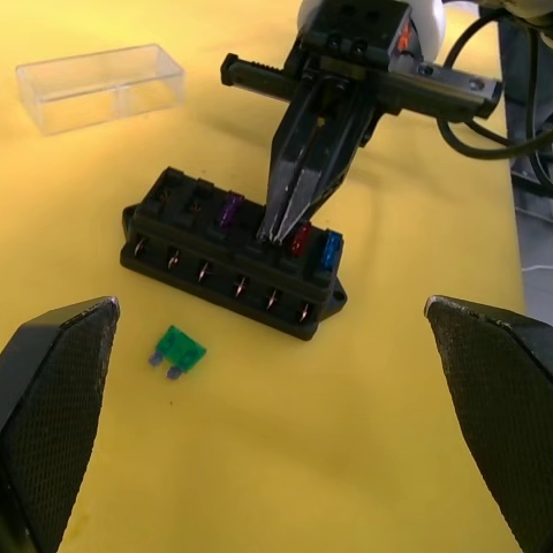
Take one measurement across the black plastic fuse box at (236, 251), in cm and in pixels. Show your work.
True size: about 4.8 cm
Edges: (215, 303), (256, 203)
Size in the image = sqrt((256 - 215)^2 + (303 - 203)^2) = 108 px
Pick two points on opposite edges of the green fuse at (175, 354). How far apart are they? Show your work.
True size: about 1.7 cm
Edges: (159, 341), (191, 367)
Size in the image = sqrt((191 - 159)^2 + (367 - 341)^2) = 41 px
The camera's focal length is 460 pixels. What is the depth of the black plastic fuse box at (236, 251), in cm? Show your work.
Distance from the camera = focal length * true size / size in the image = 460 * 4.8 / 108 = 20.4 cm
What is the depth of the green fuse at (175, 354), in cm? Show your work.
Distance from the camera = focal length * true size / size in the image = 460 * 1.7 / 41 = 19.1 cm
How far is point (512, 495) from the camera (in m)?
0.07
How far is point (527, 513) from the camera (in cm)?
6.8
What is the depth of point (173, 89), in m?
0.29
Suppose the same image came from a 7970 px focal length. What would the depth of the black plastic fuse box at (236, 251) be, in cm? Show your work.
Distance from the camera = focal length * true size / size in the image = 7970 * 4.8 / 108 = 354.2 cm
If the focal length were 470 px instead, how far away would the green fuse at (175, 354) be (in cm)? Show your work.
Distance from the camera = focal length * true size / size in the image = 470 * 1.7 / 41 = 19.5 cm
